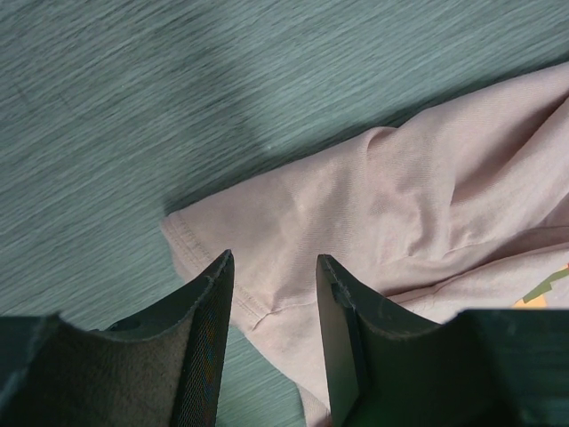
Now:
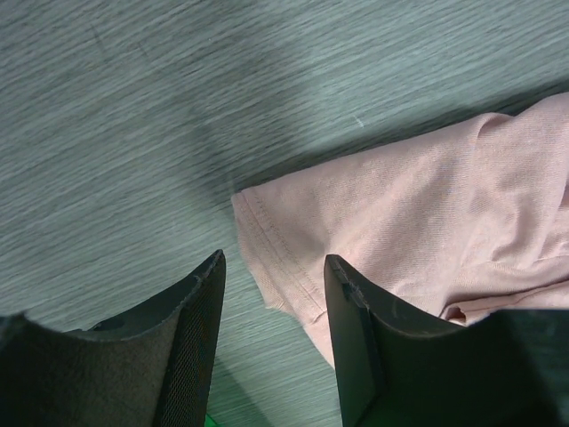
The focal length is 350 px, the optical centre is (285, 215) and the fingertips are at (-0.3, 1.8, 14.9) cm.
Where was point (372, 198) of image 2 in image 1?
[283, 211]
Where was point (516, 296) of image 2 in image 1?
[436, 286]
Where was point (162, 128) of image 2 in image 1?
[90, 166]
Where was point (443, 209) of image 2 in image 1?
[345, 214]
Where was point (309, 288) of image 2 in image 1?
[243, 297]
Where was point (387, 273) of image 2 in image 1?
[309, 277]
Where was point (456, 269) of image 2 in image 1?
[372, 267]
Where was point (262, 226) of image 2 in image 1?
[188, 245]
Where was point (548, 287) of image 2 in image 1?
[463, 275]
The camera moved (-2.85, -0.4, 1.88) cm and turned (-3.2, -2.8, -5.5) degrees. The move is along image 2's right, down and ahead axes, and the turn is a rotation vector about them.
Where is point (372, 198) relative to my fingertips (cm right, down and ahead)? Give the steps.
Match in image 1: (283, 211)
Lens distortion: small
Without the rotation = (283, 211) rotated by (3.2, 2.8, 5.5) degrees = (301, 192)
Shift in x = 301 − 372 = -71 px
Pixels from centre = 301 − 285 = 16 px
Depth = (focal length × move right − pixels from centre × move ahead) ÷ shift = (350 × (-2.85) − 16 × 1.88) ÷ (-71) = (-997.5 − 30.08) ÷ (-71) = -1027.58 ÷ (-71) = 14.5 cm
Right of the camera = (x − centre x) × depth ÷ focal length = (372 − 285) × 14.5 ÷ 350 = 3.6 cm
Down from the camera = (y − centre y) × depth ÷ focal length = (198 − 215) × 14.5 ÷ 350 = -0.7 cm
From the fingertips = (right, down, depth) − fingertips = (3.6, -0.7, 14.5) − (-0.3, 1.8, 14.9) = (3.9, -2.5, -0.4) cm
Would the fingertips close on that exact spot? no
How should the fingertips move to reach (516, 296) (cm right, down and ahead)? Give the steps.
Match in image 1: (436, 286)
Lens distortion: small
Without the rotation = (436, 286) rotated by (3.2, 2.8, 5.5) degrees = (448, 282)
Shift in x = 448 − 516 = -68 px
Pixels from centre = 448 − 285 = 163 px
Depth = (focal length × move right − pixels from centre × move ahead) ÷ shift = (350 × (-2.85) − 163 × 1.88) ÷ (-68) = (-997.5 − 306.44) ÷ (-68) = -1303.94 ÷ (-68) = 19.2 cm
Right of the camera ≈ 12.9 cm
Down from the camera ≈ 4.5 cm
From the fingertips = (right, down, depth) − fingertips = (12.9, 4.5, 19.2) − (-0.3, 1.8, 14.9) = (13.2, 2.7, 4.3) cm
Would the fingertips close on that exact spot? no
